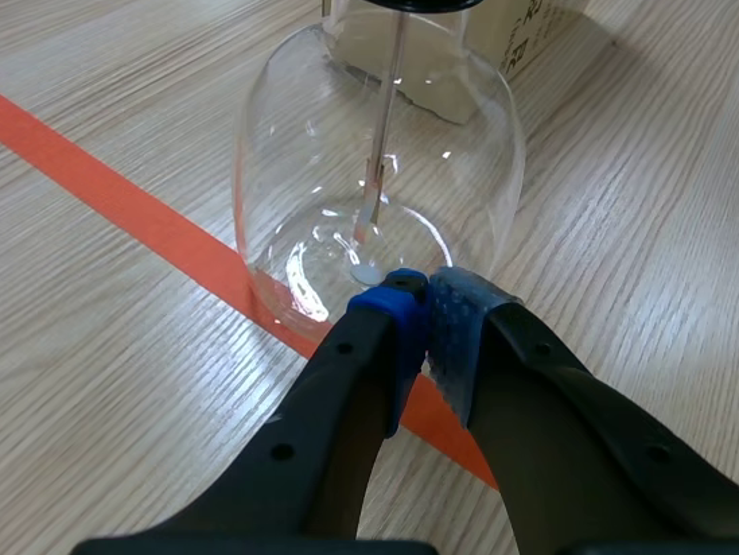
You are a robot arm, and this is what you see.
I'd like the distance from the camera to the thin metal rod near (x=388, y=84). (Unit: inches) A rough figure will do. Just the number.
5

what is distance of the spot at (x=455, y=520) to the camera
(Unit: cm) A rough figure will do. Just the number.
16

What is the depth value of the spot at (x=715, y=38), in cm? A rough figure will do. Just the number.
36

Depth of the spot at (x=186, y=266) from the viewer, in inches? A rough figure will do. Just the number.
8

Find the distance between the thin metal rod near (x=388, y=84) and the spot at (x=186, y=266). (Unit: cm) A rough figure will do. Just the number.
12

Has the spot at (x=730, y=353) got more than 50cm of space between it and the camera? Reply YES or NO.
NO

